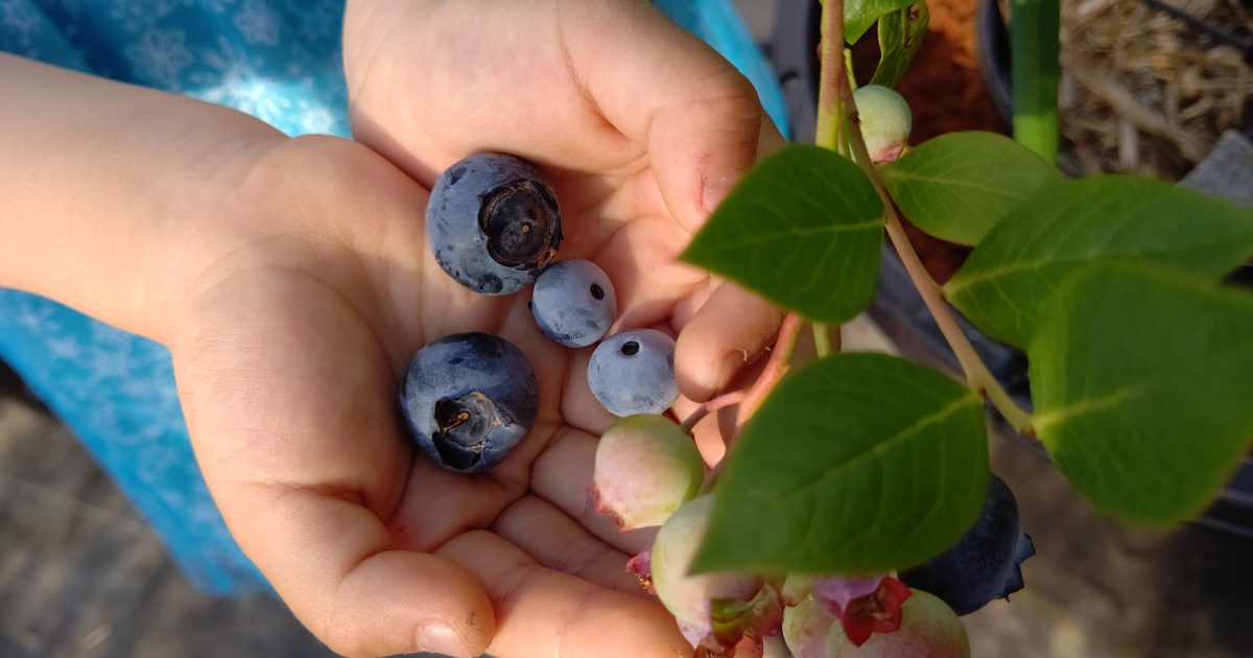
Need the closer of pixel x=793, y=533 and the dark blue blueberry near x=978, y=557 to the camera. Reply in plain English.
Answer:
Pixel x=793, y=533 is in front.
which one closer to camera, pixel x=467, y=370 or the green leaf near x=850, y=471? Reply in plain English.
Answer:
The green leaf near x=850, y=471, I think.
Compare pixel x=914, y=471 with pixel x=341, y=470: which one is closer to the camera? Reply in plain English.
Answer:
Pixel x=914, y=471 is closer to the camera.
